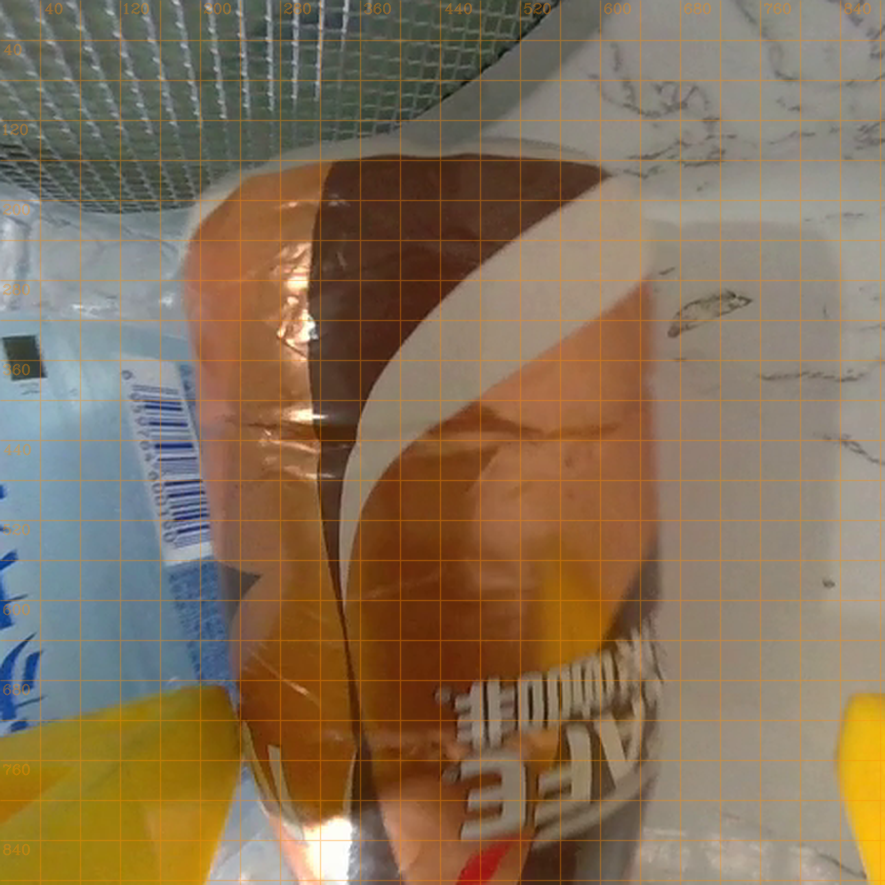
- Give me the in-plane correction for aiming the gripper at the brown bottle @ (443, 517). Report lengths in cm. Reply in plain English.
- Move 1.0 cm left and 3.4 cm up to align with the brown bottle @ (443, 517).
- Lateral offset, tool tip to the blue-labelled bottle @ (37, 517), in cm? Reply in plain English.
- Roughly 6.8 cm left.
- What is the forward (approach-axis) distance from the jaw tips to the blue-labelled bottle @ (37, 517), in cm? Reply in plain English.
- 1.4 cm ahead.
